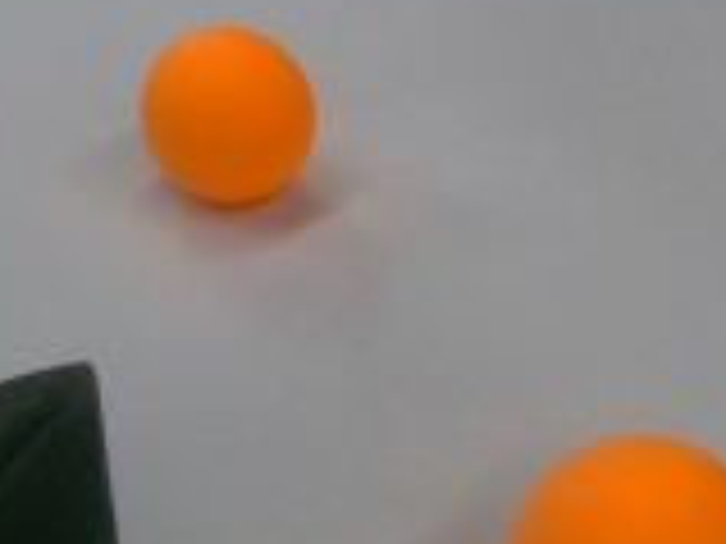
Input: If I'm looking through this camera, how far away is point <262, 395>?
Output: approx. 0.196 meters
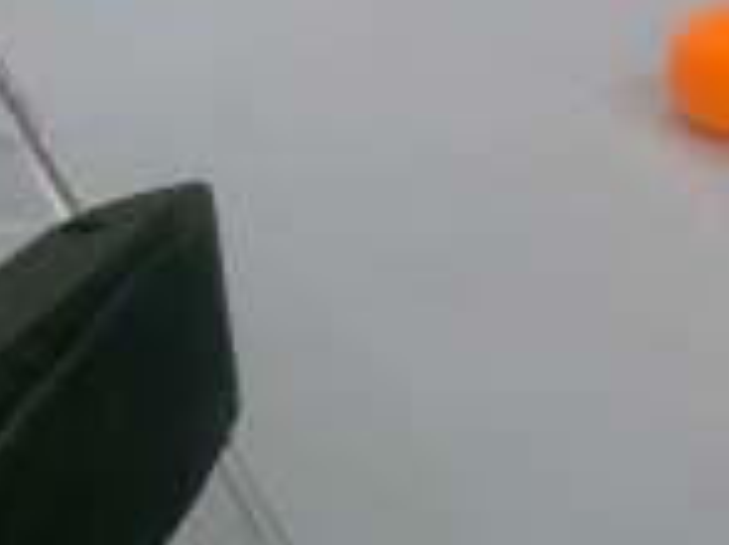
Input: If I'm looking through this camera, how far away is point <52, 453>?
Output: approx. 0.069 meters
